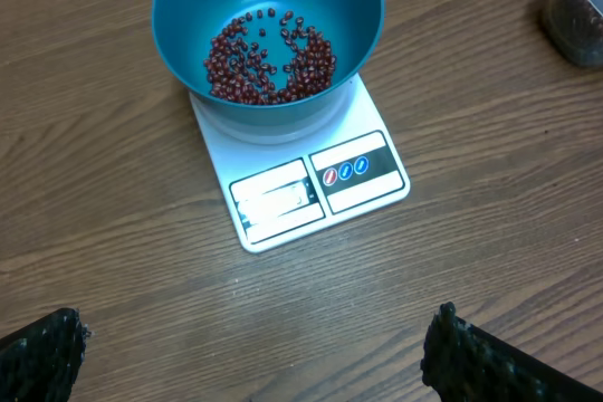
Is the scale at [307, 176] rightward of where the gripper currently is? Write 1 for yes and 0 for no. 1
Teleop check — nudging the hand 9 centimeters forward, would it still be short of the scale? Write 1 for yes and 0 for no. 1
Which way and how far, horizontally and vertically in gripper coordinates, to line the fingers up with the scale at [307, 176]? right: 4.0 centimeters, down: 4.4 centimeters
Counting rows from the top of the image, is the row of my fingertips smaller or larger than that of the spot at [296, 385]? smaller
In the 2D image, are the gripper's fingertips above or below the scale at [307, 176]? below
